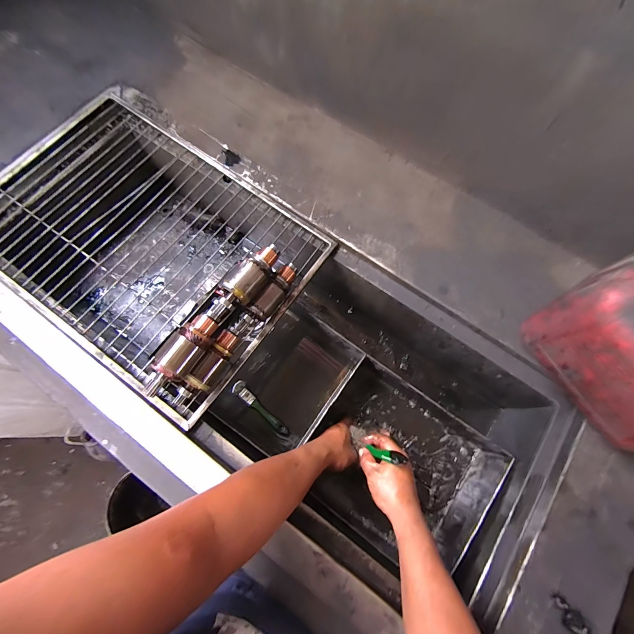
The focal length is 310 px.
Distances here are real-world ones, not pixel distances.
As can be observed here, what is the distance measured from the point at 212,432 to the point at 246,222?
419 mm

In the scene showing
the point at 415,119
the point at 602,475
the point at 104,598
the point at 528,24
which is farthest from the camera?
the point at 415,119

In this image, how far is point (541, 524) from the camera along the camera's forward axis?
47.0cm

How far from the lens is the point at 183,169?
655 millimetres

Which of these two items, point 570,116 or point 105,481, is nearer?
point 570,116

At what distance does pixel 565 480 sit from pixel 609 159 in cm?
48.2

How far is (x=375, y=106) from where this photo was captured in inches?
23.83

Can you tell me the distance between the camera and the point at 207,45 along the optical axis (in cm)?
73.9

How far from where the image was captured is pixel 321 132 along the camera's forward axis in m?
0.669

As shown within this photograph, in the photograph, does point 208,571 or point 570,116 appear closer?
point 208,571

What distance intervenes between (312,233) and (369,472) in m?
0.455

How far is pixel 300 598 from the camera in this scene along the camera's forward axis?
42.8cm

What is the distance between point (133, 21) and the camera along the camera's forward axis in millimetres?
777

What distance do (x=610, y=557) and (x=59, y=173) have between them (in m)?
1.161

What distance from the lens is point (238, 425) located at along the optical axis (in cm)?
85.6

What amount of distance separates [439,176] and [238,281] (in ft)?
1.542

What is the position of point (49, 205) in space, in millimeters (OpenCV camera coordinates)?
(-521, -217, 603)

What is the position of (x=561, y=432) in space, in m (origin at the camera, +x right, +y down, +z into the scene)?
(0.426, 0.201, 0.540)

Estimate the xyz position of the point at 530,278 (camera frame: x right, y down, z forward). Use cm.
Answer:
(39.6, -7.2, 57.5)

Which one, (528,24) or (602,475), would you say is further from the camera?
(602,475)

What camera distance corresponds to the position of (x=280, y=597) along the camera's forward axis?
43.5 centimetres

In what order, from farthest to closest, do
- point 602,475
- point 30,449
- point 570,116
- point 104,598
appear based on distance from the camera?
point 30,449, point 602,475, point 570,116, point 104,598

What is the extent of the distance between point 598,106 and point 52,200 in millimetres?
909
